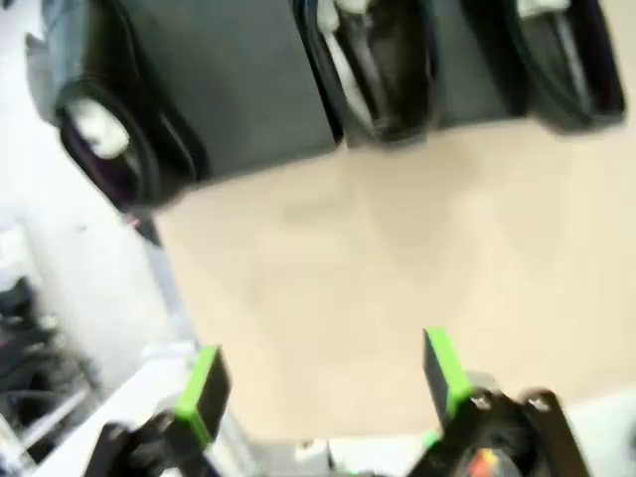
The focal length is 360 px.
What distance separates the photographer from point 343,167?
1.153 ft

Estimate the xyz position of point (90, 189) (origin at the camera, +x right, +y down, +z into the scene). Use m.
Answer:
(-1.151, -0.273, 1.534)

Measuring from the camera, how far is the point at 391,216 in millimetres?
356

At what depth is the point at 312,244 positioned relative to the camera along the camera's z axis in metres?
0.382

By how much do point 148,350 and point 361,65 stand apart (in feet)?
6.178

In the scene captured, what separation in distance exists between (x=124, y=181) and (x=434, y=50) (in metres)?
0.252

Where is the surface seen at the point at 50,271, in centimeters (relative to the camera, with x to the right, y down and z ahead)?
(-166.9, 17.1, 177.5)

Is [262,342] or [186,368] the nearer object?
[262,342]

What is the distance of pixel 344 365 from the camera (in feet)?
1.382

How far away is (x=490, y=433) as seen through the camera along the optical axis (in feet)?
0.274

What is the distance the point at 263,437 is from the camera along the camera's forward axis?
1.625 ft

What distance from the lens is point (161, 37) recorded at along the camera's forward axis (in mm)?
254

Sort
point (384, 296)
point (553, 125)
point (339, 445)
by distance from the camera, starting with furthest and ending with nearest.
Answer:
point (339, 445) > point (384, 296) > point (553, 125)

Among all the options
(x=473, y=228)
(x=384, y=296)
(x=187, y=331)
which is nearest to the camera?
(x=473, y=228)

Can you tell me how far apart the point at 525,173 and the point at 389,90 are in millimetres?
187

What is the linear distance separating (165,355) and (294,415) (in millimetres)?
1472

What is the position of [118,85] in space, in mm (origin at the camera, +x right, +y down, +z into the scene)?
(-149, -116, 218)

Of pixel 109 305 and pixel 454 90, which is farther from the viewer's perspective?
pixel 109 305

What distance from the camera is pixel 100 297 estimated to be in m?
1.707

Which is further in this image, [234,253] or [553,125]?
[234,253]

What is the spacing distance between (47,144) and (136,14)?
6.248 feet

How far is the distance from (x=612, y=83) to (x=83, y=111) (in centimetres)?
36.1

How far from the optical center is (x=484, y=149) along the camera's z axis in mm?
316
